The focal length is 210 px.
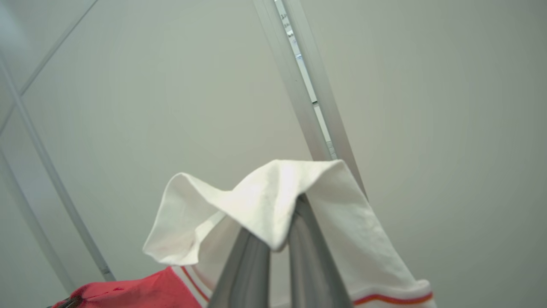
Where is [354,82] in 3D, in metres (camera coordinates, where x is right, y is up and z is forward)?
(0.120, 0.108, 0.315)

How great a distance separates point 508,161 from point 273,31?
1.257 ft

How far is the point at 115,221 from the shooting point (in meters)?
0.63

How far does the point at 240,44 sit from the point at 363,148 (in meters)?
0.27

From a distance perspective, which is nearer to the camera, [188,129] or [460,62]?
[460,62]

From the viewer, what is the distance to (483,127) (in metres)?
0.27

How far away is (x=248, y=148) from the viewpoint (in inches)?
15.81

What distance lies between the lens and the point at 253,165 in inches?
15.93

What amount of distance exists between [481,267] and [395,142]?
23.2 centimetres

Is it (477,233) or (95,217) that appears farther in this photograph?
(95,217)

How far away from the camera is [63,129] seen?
629 millimetres

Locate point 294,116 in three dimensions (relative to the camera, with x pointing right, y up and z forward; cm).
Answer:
(3.4, 6.5, 35.5)

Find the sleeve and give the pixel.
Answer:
(274, 201)

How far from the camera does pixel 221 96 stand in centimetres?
39.8

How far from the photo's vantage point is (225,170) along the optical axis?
0.43 metres

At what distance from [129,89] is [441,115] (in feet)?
2.01

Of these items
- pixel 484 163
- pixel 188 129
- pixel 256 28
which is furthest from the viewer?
pixel 188 129

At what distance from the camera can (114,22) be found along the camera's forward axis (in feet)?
1.51
